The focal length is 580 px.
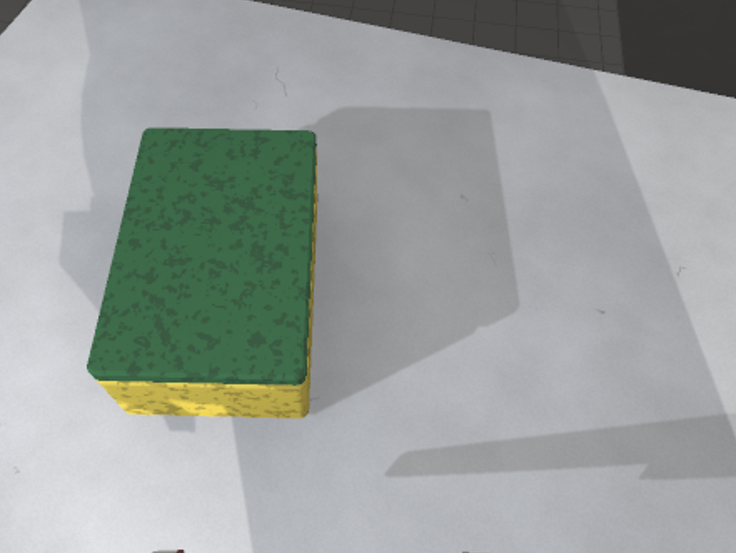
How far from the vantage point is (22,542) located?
0.521 feet

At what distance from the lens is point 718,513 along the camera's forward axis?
0.18 metres

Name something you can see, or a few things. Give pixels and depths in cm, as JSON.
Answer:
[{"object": "sponge", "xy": [212, 276], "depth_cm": 16.9}]

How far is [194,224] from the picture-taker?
0.18 m

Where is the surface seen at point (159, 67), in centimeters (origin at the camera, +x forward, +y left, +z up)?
(26.9, 9.7, 9.6)

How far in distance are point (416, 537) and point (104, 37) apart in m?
0.26

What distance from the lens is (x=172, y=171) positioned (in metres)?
0.19

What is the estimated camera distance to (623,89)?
277mm

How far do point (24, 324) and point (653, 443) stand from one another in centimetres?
21.6

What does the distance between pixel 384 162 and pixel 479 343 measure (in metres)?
0.09

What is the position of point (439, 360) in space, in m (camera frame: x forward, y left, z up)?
(0.199, -0.024, -0.029)

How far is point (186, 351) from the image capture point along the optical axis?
156mm

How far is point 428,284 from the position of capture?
0.706 ft

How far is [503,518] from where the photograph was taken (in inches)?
6.81
